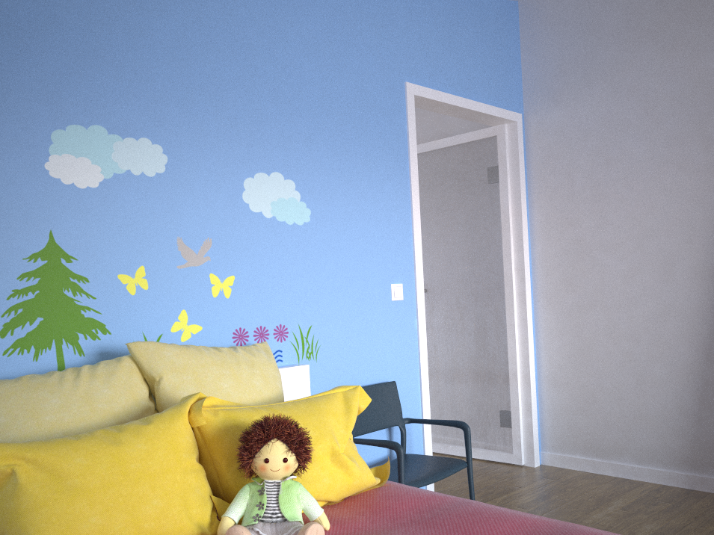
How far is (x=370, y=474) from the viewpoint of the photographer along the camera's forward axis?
2.01 metres

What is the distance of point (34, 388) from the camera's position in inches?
72.0

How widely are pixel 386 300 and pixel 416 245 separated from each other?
1.14ft

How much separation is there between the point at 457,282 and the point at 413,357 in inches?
45.0

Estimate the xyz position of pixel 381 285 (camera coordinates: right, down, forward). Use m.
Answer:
(0.12, 0.08, 3.12)

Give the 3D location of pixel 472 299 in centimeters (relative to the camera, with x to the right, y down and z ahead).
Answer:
(73, 20, 419)

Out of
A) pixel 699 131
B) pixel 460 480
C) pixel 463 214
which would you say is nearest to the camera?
pixel 699 131

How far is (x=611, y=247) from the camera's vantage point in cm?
365

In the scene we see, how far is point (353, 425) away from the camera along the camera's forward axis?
2.04 metres

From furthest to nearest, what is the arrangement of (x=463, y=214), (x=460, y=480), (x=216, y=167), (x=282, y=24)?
(x=463, y=214) → (x=460, y=480) → (x=282, y=24) → (x=216, y=167)

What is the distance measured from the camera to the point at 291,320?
2746 millimetres

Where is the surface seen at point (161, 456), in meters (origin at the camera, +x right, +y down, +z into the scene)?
(-0.48, 0.47, 1.62)

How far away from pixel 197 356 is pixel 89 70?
102 cm

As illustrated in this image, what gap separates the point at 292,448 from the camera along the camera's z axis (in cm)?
167

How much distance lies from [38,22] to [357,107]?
1.38m

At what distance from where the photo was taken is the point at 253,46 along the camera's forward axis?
2715 millimetres

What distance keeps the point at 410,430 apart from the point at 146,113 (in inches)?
73.2

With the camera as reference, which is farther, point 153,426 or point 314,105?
point 314,105

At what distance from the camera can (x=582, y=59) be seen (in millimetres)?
3786

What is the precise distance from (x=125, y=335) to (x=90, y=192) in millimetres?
490

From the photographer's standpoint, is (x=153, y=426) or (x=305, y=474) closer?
(x=153, y=426)

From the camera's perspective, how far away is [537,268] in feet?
13.1

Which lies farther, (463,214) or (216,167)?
(463,214)
